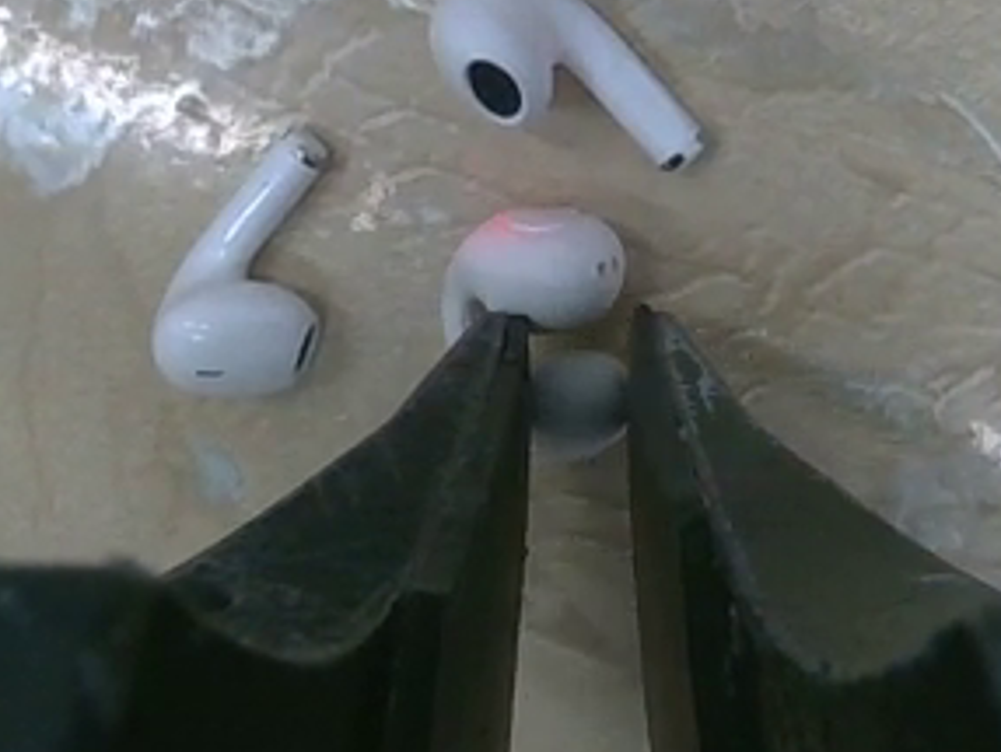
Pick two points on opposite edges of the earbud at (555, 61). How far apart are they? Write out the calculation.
True size ≈ 2.7 cm
Edge pixels: (432, 27), (675, 95)
Size in the image = sqrt((675 - 432)^2 + (95 - 27)^2) = 252 px
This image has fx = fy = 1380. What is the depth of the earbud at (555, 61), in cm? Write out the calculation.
Distance from the camera = focal length * true size / size in the image = 1380 * 2.7 / 252 = 14.8 cm
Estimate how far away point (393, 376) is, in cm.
16.3
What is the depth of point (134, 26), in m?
0.162
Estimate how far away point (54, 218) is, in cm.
16.8
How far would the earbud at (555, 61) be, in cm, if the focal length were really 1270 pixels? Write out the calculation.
Distance from the camera = focal length * true size / size in the image = 1270 * 2.7 / 252 = 13.6 cm
